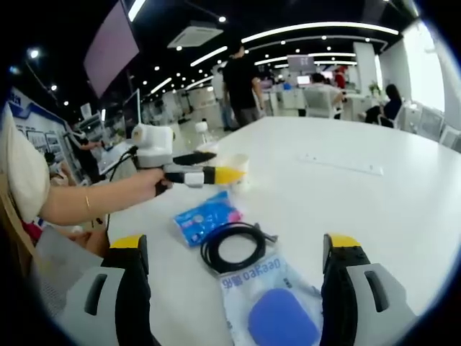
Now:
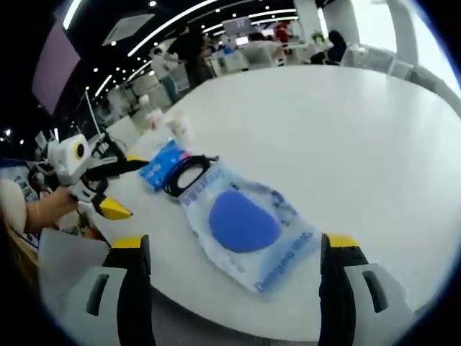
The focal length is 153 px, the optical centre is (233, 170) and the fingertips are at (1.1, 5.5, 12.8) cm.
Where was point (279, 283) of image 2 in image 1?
out of view
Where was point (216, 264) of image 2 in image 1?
out of view
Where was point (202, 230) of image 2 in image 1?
[239, 322]
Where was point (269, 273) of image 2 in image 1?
out of view
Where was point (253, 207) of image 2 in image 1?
[301, 313]
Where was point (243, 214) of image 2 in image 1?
[289, 320]
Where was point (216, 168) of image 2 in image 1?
[273, 257]
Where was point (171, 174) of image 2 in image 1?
[214, 236]
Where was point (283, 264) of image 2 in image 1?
out of view
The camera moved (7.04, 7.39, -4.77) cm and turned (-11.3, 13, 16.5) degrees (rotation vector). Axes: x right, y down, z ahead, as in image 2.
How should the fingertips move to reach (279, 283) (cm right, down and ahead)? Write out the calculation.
Same point in image 1: out of view, so can't triangulate
Depth ≈ 12.1 cm
Right of the camera ≈ 4.8 cm
Down from the camera ≈ 11.7 cm
From the fingertips = (right, down, depth) − fingertips = (4.8, 11.7, 12.1) − (1.1, 5.5, 12.8) = (3.7, 6.2, -0.7) cm
Would closing now pinch that exact spot? no
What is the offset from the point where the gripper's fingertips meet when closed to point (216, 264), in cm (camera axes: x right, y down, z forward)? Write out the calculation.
Same point in image 1: out of view, so can't triangulate
Depth ≈ 16.2 cm
Right of the camera ≈ -2.1 cm
Down from the camera ≈ 11.6 cm
From the fingertips = (right, down, depth) − fingertips = (-2.1, 11.6, 16.2) − (1.1, 5.5, 12.8) = (-3.2, 6.1, 3.4) cm
Would closing now pinch that exact spot? no
